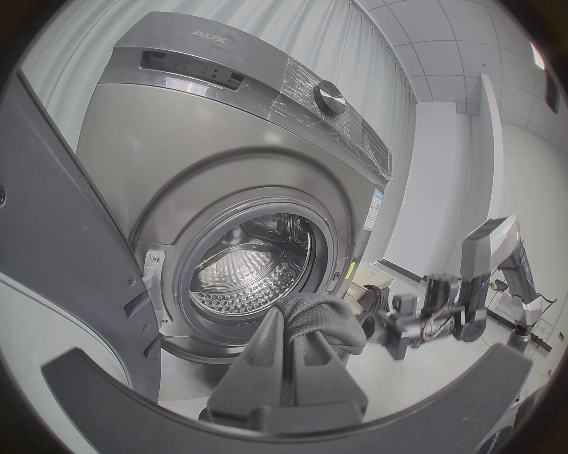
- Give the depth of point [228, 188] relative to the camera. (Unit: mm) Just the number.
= 187
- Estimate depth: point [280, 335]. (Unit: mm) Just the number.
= 60
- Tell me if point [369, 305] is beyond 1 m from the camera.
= no
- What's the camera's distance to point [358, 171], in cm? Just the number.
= 29.4
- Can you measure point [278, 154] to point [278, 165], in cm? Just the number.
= 1.6
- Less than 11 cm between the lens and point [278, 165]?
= no
